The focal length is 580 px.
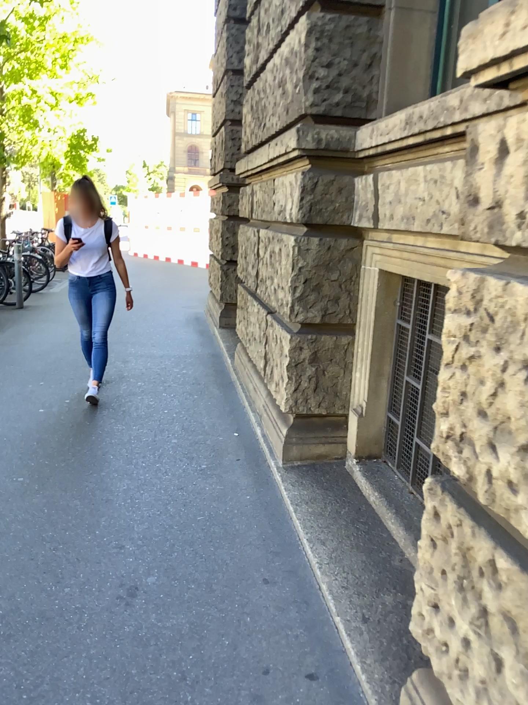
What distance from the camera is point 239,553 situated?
247cm

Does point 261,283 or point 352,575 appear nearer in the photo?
point 352,575

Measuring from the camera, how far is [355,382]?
305cm

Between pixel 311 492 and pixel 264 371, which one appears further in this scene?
pixel 264 371

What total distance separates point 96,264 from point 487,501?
12.2 ft

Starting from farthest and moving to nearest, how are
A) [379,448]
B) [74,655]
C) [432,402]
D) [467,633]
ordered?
[379,448], [432,402], [74,655], [467,633]

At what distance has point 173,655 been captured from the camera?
6.23 feet

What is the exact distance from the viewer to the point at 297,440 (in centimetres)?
323

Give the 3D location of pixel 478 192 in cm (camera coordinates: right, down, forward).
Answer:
(44, -32, 120)

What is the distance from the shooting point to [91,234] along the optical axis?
14.1ft

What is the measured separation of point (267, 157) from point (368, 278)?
41.8 inches

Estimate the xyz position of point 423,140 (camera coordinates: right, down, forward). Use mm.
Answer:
(595, -787, 2195)

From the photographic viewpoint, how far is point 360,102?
2.82m

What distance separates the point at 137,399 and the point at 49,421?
2.31 ft

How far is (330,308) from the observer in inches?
119

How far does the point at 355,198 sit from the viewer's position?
2908mm

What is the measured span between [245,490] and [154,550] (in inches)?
26.5

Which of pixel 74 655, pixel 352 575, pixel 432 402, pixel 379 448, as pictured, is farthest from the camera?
pixel 379 448

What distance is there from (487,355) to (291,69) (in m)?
2.46

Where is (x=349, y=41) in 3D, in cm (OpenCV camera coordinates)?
(40, -146, 277)

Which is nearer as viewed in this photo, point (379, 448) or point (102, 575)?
point (102, 575)

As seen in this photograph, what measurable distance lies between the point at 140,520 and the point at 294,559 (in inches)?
29.9

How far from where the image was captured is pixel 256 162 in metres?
3.69
